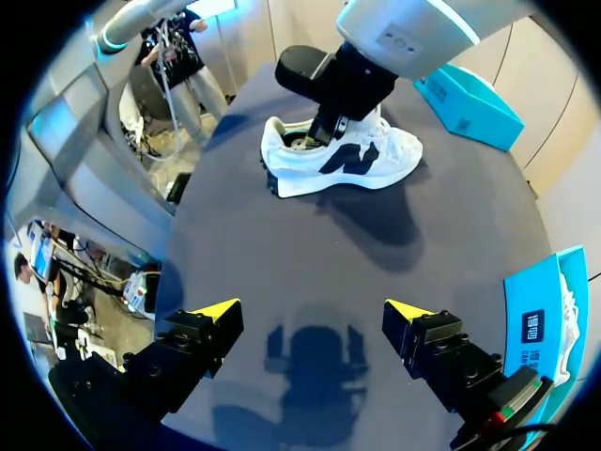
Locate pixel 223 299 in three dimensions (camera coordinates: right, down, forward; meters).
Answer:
(-0.134, 0.101, 0.259)

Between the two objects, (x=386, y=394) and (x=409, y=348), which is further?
(x=386, y=394)

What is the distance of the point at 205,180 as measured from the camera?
0.357 m

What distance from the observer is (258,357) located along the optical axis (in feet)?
0.734

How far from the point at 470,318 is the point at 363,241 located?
23.1cm

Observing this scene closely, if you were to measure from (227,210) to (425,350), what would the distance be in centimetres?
33.7

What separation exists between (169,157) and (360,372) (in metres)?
2.291

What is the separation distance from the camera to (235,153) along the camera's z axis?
38.3cm

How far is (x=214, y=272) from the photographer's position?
0.277 meters

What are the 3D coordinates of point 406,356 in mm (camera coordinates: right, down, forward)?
(51, 68, 83)

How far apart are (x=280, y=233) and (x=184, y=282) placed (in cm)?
18.5

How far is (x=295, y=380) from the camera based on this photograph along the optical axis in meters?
0.209

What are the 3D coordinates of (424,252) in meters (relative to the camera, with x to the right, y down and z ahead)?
(0.176, 0.033, 0.275)

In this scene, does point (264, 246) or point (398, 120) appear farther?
point (398, 120)

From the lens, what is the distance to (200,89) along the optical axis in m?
1.045

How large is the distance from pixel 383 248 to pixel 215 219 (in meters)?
0.283

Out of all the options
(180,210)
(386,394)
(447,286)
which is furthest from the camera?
(180,210)

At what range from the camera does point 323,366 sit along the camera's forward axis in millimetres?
217

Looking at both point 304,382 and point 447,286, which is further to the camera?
point 447,286

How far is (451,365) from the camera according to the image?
49 mm

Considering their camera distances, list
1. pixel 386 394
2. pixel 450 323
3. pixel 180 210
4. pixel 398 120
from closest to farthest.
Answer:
pixel 450 323 < pixel 386 394 < pixel 180 210 < pixel 398 120

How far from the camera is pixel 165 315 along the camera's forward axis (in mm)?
246

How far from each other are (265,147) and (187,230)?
209 millimetres
